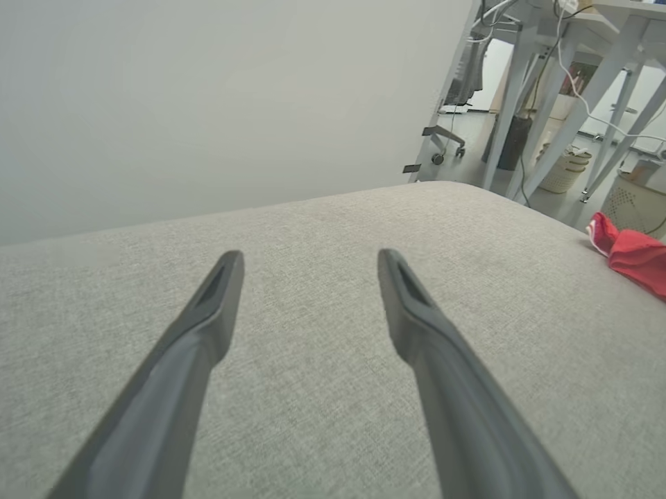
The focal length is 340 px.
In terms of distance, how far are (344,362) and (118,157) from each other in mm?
421

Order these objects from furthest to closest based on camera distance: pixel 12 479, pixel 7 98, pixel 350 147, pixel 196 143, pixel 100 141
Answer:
pixel 350 147
pixel 196 143
pixel 100 141
pixel 7 98
pixel 12 479

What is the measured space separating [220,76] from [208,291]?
467 millimetres

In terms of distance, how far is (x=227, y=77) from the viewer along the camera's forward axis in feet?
1.511

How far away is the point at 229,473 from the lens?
13.1cm

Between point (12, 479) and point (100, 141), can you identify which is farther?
point (100, 141)

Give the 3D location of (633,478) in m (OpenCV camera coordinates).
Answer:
(0.150, 0.115, 0.178)

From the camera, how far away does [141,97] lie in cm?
40.4

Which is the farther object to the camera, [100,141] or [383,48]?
[383,48]

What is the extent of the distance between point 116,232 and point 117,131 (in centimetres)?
22.5

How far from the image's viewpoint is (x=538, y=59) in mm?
1212

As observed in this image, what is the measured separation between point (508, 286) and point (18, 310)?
1.149 feet

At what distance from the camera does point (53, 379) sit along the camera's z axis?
141 mm

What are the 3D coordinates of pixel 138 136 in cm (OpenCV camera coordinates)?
(-26.4, -15.4, 42.7)

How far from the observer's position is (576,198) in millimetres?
1979

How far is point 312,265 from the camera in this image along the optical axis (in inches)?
10.36

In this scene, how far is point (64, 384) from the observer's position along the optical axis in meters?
0.141

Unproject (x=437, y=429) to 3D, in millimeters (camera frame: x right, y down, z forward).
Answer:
(20, 35, 68)

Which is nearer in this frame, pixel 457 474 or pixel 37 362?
pixel 457 474

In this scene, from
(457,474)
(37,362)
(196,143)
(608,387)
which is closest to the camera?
(457,474)

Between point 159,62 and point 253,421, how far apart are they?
1.447ft

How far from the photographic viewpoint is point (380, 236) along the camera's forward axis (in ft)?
1.086

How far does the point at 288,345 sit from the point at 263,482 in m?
0.070
